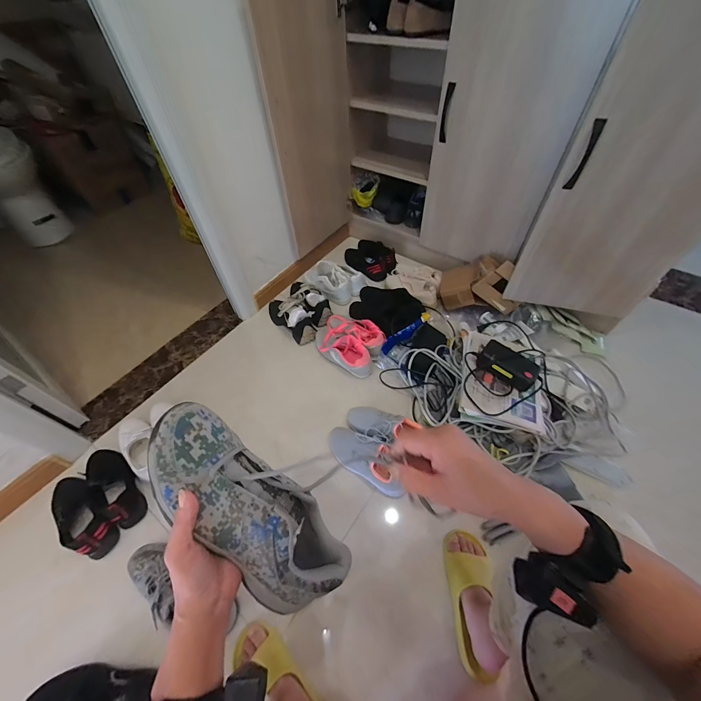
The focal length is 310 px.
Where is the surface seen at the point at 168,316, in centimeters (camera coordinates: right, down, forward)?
(-78.4, -14.6, 133.4)

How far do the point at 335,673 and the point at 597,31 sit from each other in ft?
4.91

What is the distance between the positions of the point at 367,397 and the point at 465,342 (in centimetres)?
36.5

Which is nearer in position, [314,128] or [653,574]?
[653,574]

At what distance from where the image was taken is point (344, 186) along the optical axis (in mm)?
1326

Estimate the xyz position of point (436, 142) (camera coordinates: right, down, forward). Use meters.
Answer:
(0.283, -0.683, 1.017)

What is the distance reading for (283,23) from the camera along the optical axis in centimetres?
82.4

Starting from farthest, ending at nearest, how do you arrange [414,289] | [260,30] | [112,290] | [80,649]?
[112,290], [414,289], [260,30], [80,649]

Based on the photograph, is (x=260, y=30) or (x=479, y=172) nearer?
(x=260, y=30)

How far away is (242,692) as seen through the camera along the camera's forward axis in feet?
0.89

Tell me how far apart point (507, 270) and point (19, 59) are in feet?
8.79

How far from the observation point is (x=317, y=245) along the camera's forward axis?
53.51 inches

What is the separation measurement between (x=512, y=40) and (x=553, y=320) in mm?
811

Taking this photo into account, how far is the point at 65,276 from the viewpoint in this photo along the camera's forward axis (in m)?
1.72

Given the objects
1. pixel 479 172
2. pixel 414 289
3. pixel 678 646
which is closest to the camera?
pixel 678 646

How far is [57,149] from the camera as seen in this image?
63.27 inches

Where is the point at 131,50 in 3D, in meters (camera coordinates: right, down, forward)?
(-0.437, -0.599, 0.618)

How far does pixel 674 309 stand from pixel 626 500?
959 millimetres

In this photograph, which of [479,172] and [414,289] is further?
[414,289]

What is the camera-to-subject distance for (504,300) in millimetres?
1108

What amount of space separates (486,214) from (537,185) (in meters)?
0.19

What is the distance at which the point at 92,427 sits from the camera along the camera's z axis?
3.261 ft

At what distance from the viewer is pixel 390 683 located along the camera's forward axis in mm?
600
